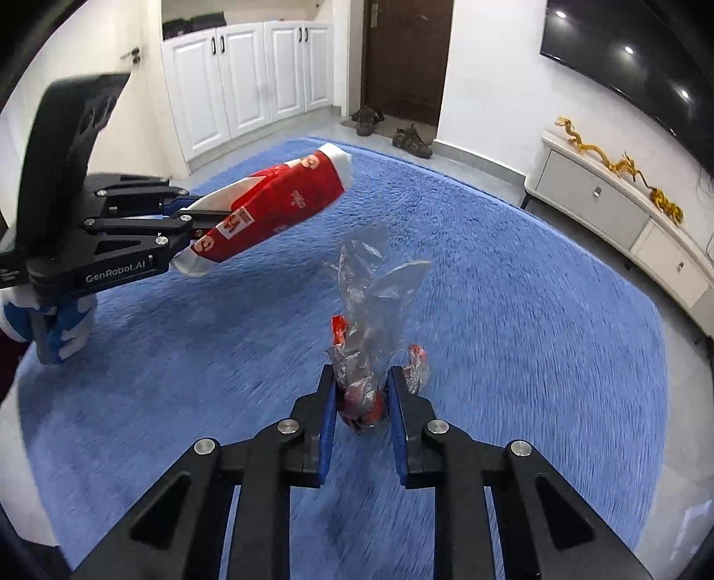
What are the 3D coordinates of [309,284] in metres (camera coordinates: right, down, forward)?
(-0.040, -0.015, 0.203)

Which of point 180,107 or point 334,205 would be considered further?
point 180,107

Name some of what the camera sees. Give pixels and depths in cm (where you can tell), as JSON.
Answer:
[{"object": "crumpled clear bag", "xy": [371, 295]}, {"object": "rug", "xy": [491, 290], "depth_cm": 20.5}]

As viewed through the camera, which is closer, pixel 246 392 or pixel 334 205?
pixel 246 392

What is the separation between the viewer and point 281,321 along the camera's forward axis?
0.18 metres

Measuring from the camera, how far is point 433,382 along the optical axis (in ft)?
0.52

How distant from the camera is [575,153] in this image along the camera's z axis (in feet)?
2.60

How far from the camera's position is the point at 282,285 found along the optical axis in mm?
202

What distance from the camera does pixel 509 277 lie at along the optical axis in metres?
0.22

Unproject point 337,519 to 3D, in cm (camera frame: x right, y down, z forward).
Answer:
(-1.3, 11.1, 11.0)

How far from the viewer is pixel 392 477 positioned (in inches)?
4.93

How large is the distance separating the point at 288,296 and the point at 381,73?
2566 millimetres

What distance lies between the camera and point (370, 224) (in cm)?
24.9

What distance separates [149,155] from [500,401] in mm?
1991

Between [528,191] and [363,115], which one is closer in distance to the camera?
[528,191]

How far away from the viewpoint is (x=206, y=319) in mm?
181

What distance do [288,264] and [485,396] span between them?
17.5 centimetres

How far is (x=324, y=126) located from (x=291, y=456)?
7.648 feet
